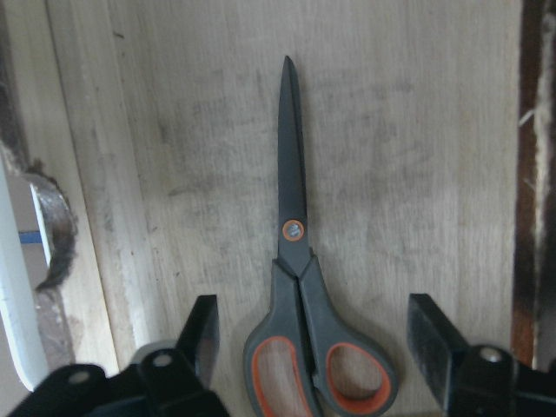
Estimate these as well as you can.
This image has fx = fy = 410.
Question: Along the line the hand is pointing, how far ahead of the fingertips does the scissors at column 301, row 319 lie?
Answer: 4.0 centimetres

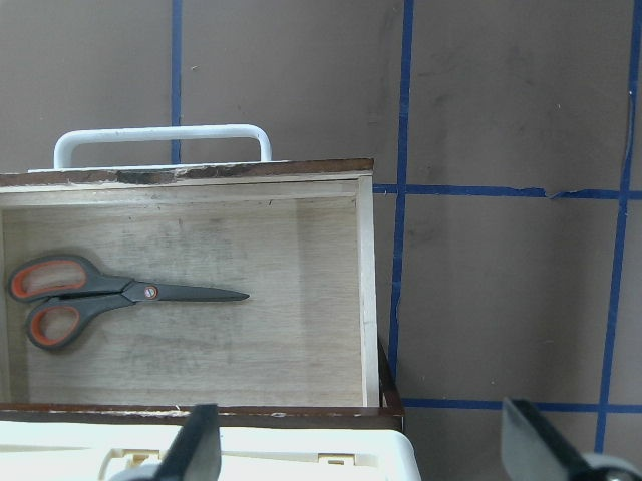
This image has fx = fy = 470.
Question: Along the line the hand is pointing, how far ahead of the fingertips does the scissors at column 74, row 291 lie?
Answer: 21.8 centimetres

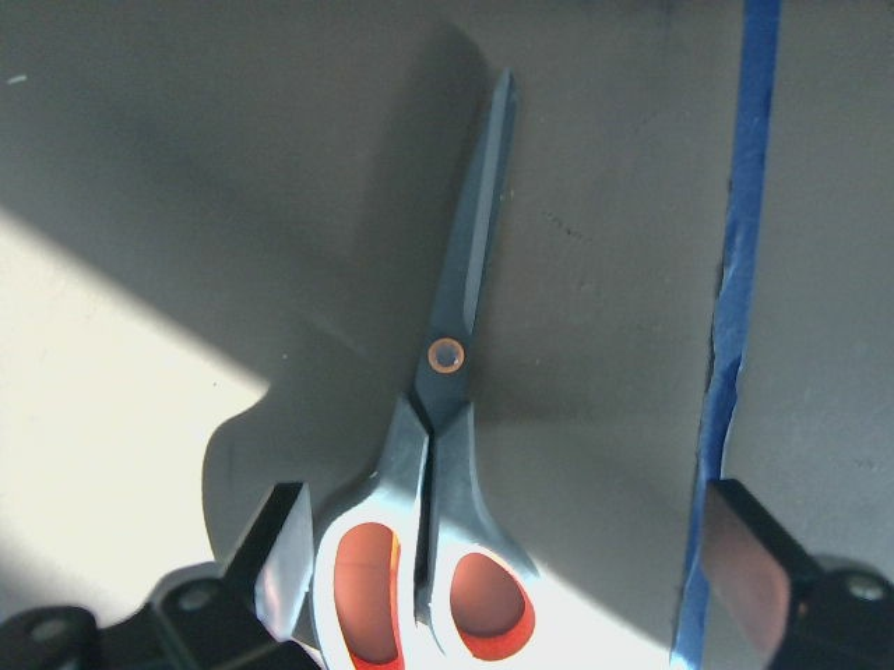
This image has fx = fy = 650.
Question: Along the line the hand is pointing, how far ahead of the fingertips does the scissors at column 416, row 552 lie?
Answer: 3.5 centimetres

